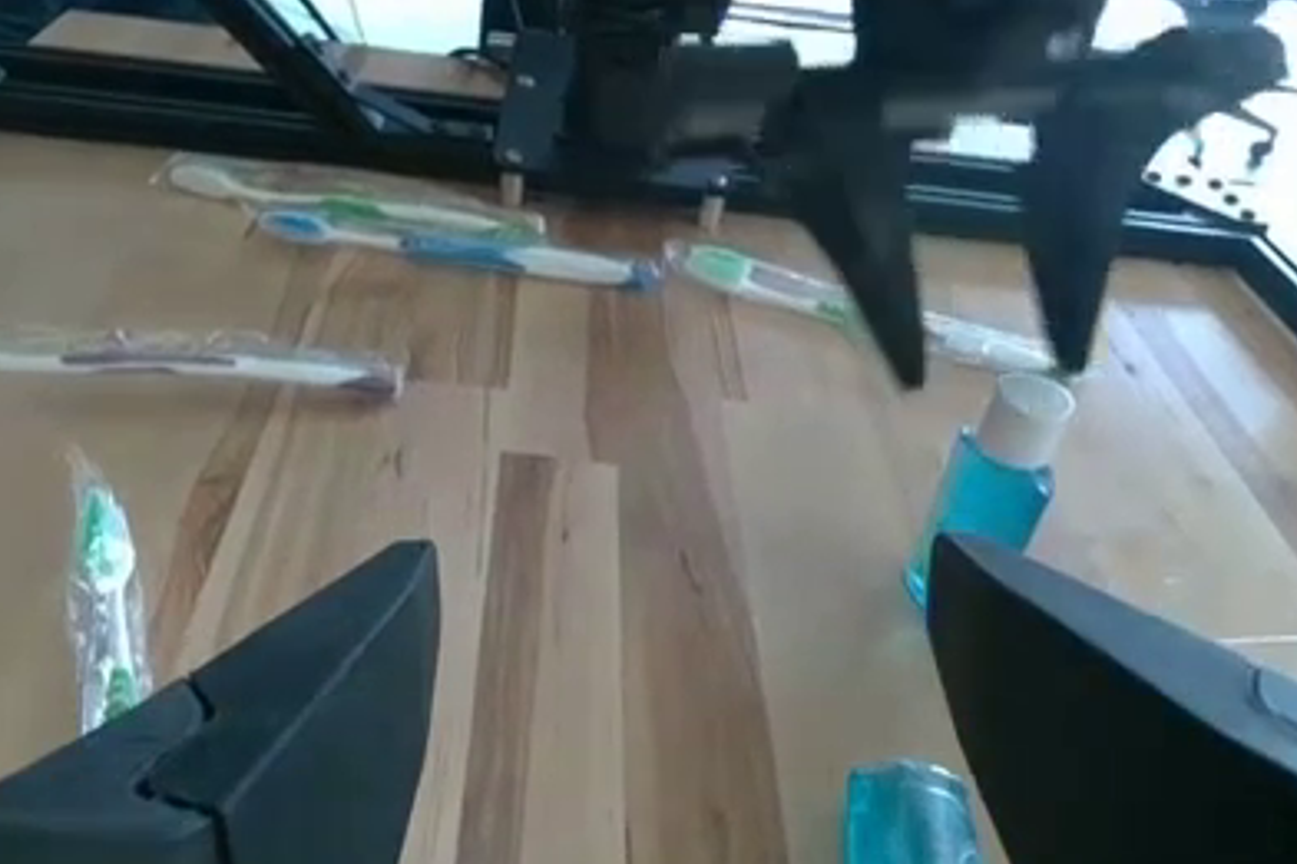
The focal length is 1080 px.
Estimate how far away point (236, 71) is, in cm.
60.4
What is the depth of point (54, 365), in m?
0.406
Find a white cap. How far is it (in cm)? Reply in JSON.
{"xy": [1030, 408], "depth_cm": 31.7}
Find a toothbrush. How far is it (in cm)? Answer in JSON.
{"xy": [537, 259], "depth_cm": 51.5}
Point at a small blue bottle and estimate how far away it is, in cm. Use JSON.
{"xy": [994, 488], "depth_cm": 33.1}
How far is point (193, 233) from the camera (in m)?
0.502
